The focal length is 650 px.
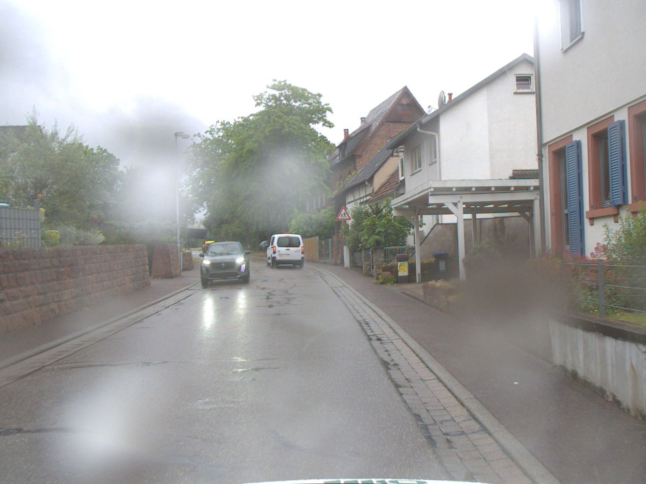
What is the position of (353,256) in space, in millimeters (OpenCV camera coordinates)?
(1512, 671, 31841)

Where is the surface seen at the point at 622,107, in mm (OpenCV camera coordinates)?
(5185, -2230, 11140)

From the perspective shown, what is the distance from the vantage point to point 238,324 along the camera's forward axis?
39.4 feet

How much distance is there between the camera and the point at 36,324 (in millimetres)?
12575

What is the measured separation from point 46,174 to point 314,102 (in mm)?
46191

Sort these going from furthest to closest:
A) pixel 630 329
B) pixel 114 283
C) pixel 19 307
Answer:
1. pixel 114 283
2. pixel 19 307
3. pixel 630 329

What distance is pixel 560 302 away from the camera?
726 centimetres

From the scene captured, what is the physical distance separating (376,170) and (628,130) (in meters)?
28.9

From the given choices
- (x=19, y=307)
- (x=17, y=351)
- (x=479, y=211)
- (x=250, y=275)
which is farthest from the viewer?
(x=250, y=275)

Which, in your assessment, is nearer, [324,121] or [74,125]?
[74,125]

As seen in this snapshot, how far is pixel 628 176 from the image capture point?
10952 mm

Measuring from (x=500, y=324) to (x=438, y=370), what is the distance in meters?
2.51

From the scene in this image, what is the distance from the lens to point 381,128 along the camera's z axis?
70.7 m

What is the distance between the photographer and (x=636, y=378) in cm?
537

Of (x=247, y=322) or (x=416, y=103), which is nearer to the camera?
(x=247, y=322)

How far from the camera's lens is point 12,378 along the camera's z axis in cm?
807

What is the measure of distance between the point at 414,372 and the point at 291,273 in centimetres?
2150

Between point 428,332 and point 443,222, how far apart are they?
16.0m

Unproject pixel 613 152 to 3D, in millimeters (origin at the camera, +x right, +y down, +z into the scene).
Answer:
(5314, -1565, 11765)

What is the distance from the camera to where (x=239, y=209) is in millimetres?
69389

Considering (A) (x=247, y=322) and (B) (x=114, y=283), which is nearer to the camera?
(A) (x=247, y=322)

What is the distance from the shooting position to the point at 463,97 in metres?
26.0

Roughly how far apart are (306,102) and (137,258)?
4300cm
